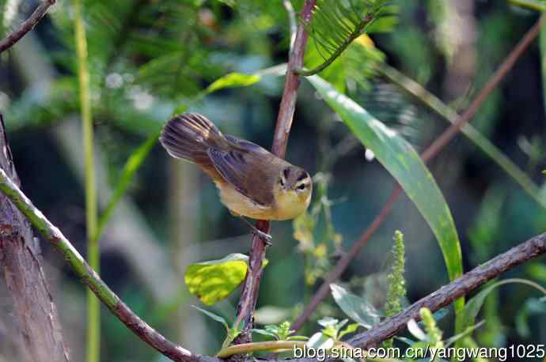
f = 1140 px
Checking: how far is pixel (43,305) from my camera right now?
(a) 60.3 cm
(b) 29.4 cm
Answer: a
Of pixel (386,103) and the green leaf located at (402,173), which is a longer way from the camera?
(a) pixel (386,103)
(b) the green leaf located at (402,173)
Answer: a
Roughly how far is the green leaf located at (402,173) from pixel (233,269) in the actual scene?
(a) 12.2 cm
(b) 5.9 cm
Answer: a
What's the depth to pixel (21,249)?
(a) 31.7 cm
(b) 60.7 cm
Answer: b
From where this photo was taken, how far away is pixel (233,269)?
(a) 67.5 cm
(b) 115.1 cm
(c) 39.6 cm
(d) 196.3 cm
Answer: a
